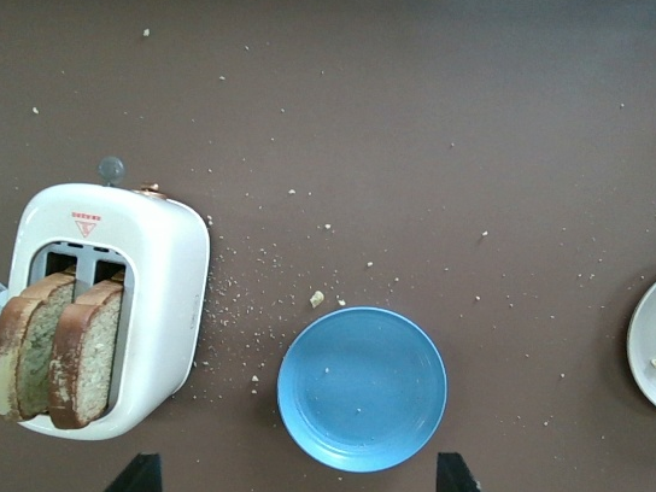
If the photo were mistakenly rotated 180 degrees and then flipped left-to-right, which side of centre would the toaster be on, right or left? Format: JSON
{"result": "left"}
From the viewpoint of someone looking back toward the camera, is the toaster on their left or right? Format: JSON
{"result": "right"}
